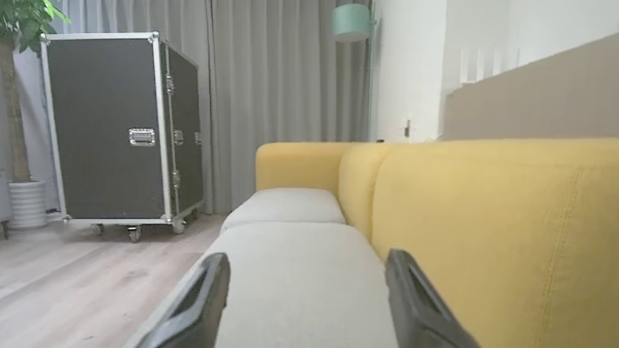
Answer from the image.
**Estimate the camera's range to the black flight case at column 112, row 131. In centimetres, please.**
241.4 centimetres.

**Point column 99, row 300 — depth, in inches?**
61.5 inches.

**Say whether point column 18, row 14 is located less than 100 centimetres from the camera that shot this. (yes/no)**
No.

